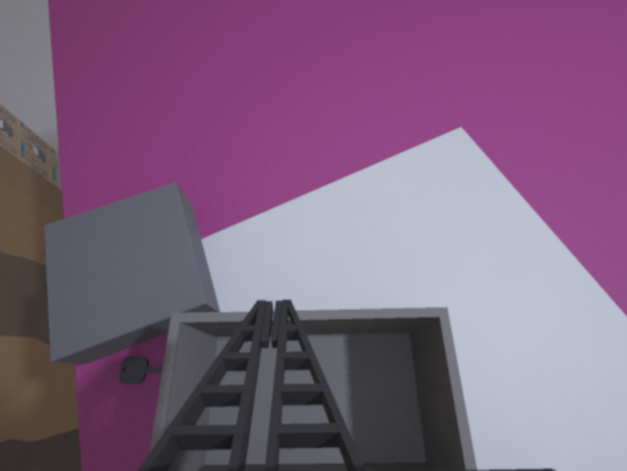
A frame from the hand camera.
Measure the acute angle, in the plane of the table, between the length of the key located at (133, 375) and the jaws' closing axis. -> 2°
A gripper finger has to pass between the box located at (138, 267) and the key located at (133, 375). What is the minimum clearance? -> 7 mm
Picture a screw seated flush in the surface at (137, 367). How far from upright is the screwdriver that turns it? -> 0°
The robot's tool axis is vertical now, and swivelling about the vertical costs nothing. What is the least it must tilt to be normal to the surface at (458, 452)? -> 90°
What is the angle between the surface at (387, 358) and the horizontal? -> 0°
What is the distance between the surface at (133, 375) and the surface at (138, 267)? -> 91 mm
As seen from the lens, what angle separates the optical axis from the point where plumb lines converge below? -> 24°
